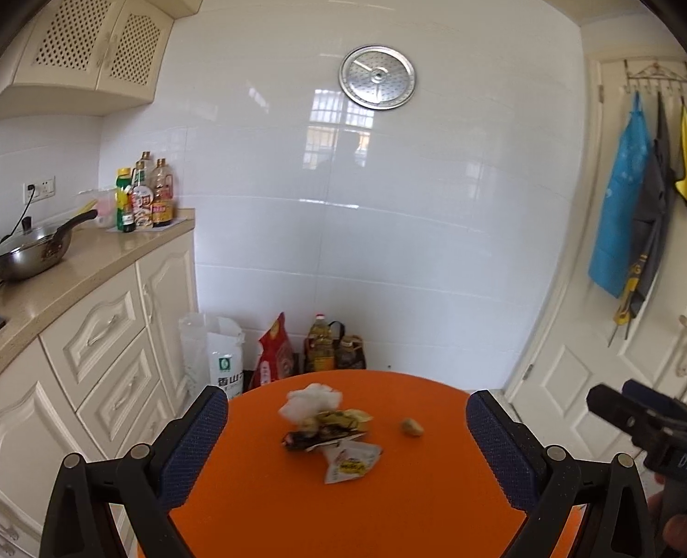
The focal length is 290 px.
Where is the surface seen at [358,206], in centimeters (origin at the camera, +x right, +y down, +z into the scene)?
(4.9, -23.5, 90.4)

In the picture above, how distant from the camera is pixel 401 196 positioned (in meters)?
0.89

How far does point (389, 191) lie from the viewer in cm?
88.6

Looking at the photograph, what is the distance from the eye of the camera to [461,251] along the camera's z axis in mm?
968

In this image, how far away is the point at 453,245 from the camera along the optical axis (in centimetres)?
95.9

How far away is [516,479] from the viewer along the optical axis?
6.2 centimetres

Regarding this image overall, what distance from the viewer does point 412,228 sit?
935 millimetres

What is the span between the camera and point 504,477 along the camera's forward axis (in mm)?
68

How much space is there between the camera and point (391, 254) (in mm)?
969

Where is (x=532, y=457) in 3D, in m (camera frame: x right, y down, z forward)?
(0.059, 0.054, 0.061)

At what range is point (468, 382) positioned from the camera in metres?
1.21
